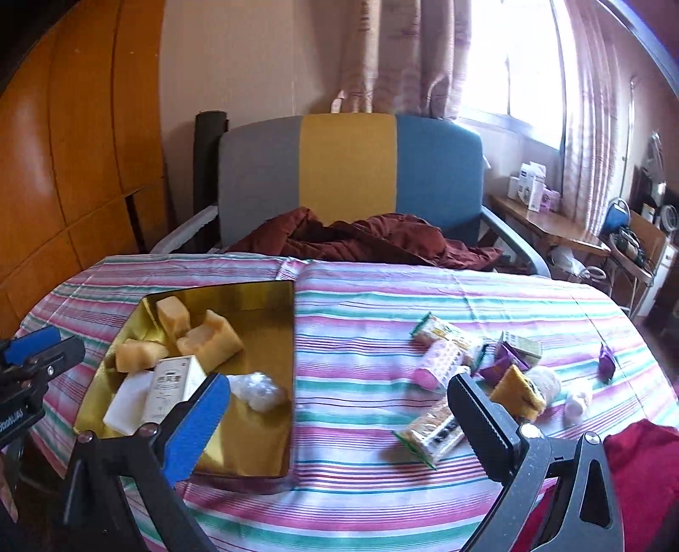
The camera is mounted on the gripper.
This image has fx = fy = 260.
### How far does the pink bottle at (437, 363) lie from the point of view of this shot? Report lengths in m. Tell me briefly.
Somewhere near 0.285 m.

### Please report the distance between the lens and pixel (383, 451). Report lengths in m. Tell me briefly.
Maybe 0.229 m.

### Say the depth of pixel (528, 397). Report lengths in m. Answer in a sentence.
I'd say 0.205 m.

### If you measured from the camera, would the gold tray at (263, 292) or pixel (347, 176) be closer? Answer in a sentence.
The gold tray at (263, 292) sits closer.

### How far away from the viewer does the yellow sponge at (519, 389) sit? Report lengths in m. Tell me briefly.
Close to 0.215 m.

